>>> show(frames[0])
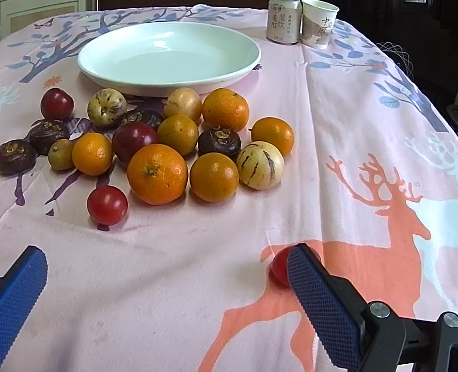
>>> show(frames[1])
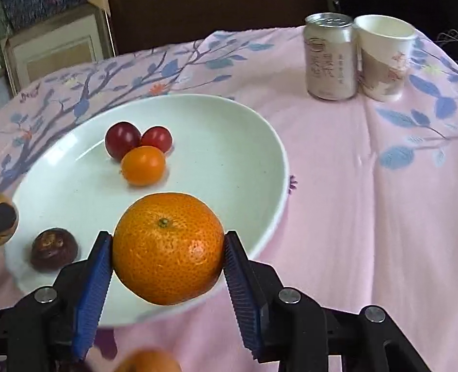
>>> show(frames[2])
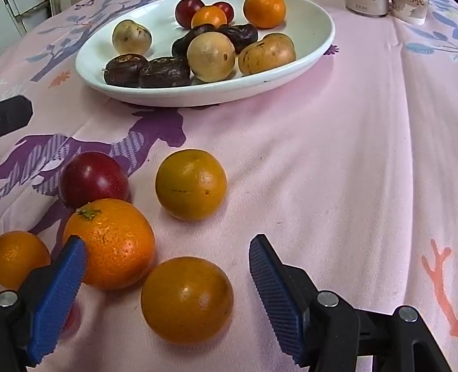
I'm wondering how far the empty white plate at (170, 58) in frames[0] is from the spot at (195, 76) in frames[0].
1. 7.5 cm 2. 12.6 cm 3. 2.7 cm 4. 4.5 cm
1
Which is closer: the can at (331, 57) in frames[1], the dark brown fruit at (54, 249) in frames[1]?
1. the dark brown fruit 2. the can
1
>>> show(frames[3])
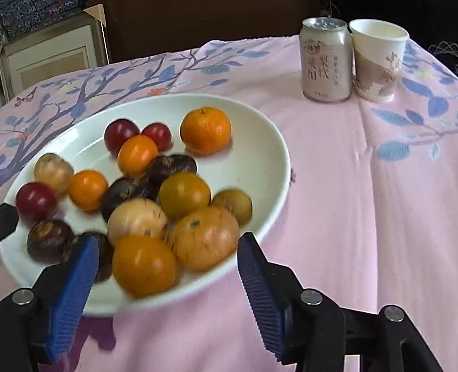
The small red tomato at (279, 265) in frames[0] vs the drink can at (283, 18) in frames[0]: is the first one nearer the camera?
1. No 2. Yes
2
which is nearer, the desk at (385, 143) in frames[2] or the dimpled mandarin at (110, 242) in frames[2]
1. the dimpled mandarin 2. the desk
1
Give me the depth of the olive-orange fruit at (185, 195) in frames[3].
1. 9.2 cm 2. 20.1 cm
2
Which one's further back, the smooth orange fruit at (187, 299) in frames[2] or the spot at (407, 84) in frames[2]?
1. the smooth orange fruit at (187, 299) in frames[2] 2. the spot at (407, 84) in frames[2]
2
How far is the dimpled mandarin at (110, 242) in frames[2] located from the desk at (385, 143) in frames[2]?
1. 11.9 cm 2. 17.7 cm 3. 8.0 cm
2
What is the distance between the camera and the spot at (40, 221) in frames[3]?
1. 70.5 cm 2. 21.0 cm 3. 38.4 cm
2
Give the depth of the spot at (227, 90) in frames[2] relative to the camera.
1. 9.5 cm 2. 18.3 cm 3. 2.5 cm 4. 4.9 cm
2
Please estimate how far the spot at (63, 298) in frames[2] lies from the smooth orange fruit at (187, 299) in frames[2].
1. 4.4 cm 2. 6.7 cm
1
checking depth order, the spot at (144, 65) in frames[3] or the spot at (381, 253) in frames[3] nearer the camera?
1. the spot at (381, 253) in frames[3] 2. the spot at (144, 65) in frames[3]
1
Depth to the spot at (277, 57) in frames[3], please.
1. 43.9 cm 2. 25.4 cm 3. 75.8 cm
1
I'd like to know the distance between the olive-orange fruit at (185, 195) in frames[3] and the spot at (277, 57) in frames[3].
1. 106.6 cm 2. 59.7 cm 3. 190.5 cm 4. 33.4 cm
4
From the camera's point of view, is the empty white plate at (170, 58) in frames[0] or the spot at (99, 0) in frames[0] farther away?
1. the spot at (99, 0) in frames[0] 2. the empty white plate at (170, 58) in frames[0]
1
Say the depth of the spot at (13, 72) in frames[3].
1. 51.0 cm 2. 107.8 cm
2
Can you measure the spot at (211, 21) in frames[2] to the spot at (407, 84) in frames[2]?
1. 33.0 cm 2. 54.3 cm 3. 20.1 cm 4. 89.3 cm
3
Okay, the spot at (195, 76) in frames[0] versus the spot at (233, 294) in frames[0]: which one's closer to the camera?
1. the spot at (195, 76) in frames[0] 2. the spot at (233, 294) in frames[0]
2
